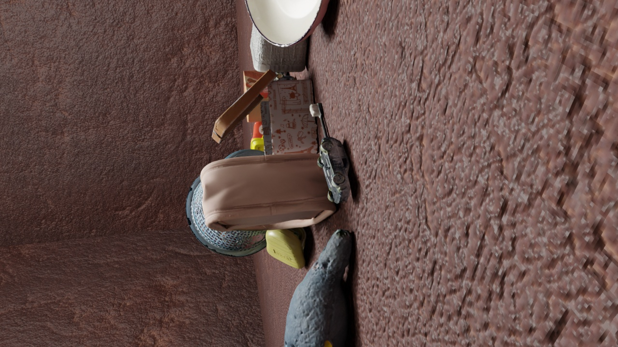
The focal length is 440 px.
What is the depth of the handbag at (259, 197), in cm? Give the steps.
Edge pixels: (201, 197), (328, 190)
Actual span ≈ 20.5 cm
Apparent span = √((328 - 201)² + (197 - 190)²) = 127 px
Distance = focal length · actual span / apparent span = 440 · 20.5 / 127 = 71.0 cm
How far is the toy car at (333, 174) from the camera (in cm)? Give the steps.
Edge pixels: (325, 137), (345, 201)
Actual span ≈ 8.6 cm
Apparent span = √((345 - 325)² + (201 - 137)²) = 67 px
Distance = focal length · actual span / apparent span = 440 · 8.6 / 67 = 56.5 cm
